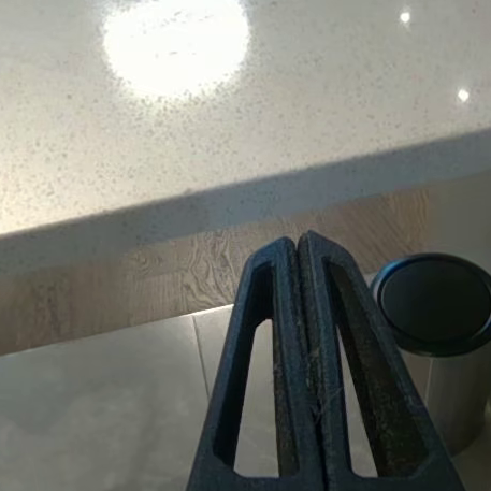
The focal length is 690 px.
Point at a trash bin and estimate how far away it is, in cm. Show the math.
Pixel: (437, 295)
Edges: (418, 254), (487, 398)
Size in the image = √((487 - 418)² + (398 - 254)²) = 160 px
Real size ≈ 25.3 cm
Distance = focal length · real size / size in the image = 690 · 25.3 / 160 = 109.1 cm
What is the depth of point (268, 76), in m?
0.536
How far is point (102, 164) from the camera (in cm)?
48.8
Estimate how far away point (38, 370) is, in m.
1.395
